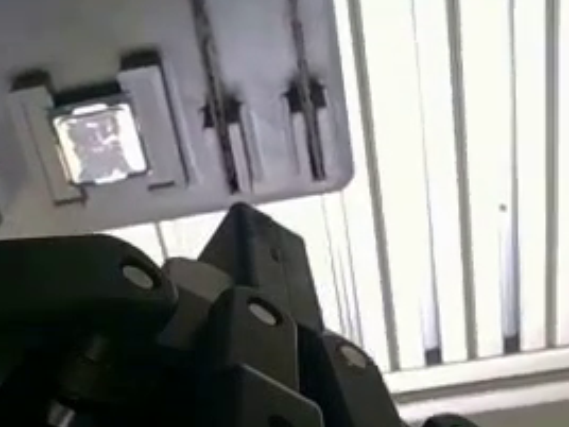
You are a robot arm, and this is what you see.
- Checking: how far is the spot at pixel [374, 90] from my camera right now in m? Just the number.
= 0.366
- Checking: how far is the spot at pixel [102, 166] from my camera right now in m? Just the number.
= 0.355
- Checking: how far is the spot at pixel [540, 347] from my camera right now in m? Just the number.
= 0.432
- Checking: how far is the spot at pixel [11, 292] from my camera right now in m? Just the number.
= 0.093
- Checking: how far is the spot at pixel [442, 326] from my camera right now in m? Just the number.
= 0.424
